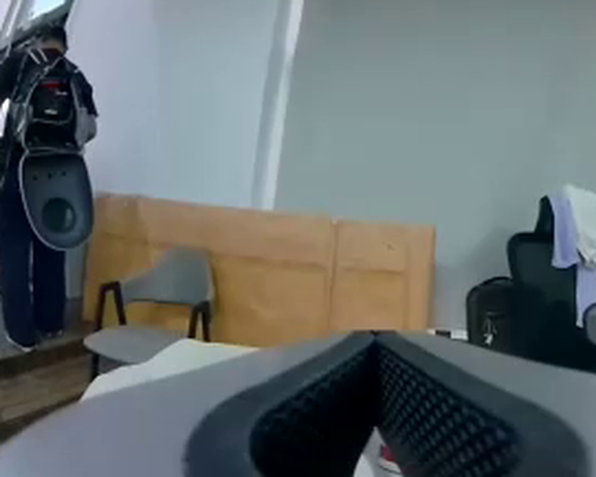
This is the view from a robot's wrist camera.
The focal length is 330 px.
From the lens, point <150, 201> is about 6 feet away.
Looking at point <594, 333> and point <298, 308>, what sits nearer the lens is point <594, 333>.
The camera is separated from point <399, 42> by 5 feet.
